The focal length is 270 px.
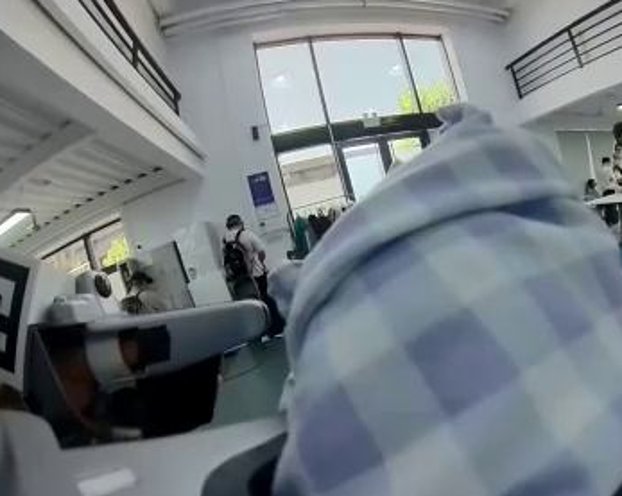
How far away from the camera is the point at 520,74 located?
139.28 inches

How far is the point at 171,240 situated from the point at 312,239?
1760 millimetres

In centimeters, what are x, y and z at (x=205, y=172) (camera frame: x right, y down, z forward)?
(-144.8, -99.8, 381.3)

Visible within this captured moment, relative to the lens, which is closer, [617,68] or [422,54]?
[617,68]

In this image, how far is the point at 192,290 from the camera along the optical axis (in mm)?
3459

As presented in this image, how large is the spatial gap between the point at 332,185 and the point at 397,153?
116.6 cm

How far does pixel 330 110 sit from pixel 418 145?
150.0 cm

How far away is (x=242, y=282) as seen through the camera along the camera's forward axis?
3.19m

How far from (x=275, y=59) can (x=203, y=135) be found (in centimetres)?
159.6

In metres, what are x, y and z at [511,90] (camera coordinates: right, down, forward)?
(3.427, -3.149, 3.767)

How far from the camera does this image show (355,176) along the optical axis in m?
4.09

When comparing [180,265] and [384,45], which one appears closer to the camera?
[180,265]

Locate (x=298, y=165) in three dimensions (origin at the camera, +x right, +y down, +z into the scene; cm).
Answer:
(-21.4, -119.4, 406.5)

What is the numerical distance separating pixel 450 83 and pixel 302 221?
366.6 cm

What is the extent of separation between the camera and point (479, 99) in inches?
150.67

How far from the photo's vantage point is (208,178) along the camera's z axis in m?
3.81

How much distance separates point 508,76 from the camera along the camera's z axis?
3.76 meters

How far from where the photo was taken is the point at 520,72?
11.581 feet

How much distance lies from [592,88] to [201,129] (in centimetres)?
551.7

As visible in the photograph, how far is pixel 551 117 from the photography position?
377.7cm
